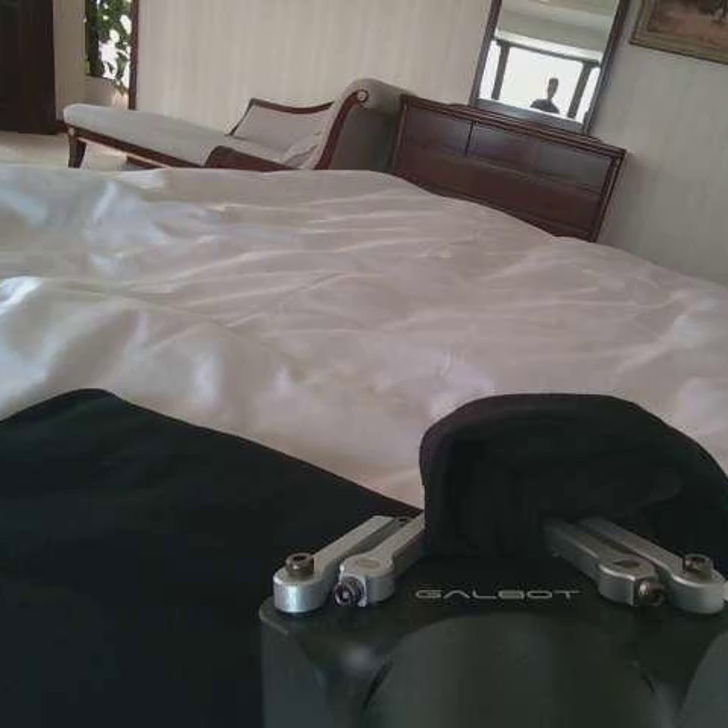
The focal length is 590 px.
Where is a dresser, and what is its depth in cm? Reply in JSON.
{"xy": [543, 175], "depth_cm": 289.4}
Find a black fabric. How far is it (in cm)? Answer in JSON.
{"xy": [132, 531], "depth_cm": 26.5}
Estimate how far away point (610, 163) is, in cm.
278.9
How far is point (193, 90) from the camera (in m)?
3.802
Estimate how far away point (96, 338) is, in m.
0.412
